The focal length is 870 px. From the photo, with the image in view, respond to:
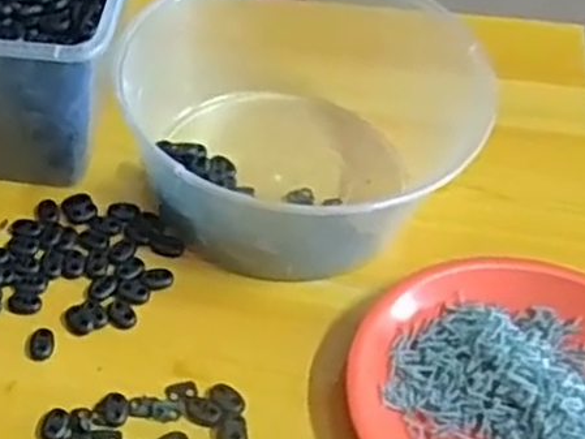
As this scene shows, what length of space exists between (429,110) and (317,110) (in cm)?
7.9

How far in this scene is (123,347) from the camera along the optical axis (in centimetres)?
53.7

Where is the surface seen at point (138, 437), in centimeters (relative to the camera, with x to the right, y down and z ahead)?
(-8.8, 12.6, 49.5)

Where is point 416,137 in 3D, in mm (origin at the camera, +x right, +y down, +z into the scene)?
(79, -56, 659)

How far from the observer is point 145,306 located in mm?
555

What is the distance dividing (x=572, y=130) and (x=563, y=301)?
0.157 metres

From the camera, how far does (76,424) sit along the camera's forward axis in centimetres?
49.2

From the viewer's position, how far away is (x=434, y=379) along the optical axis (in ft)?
1.797

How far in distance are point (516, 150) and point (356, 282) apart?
0.528ft

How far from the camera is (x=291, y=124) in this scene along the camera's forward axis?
674 millimetres

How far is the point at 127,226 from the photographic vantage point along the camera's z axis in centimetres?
59.5

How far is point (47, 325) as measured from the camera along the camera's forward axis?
53.4cm

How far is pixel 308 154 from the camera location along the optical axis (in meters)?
0.662

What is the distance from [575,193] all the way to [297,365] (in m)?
0.243

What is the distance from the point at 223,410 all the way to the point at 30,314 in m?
0.138

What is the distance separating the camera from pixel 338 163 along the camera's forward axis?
0.660m

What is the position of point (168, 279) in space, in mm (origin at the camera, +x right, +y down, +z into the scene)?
(-81, 39, 572)
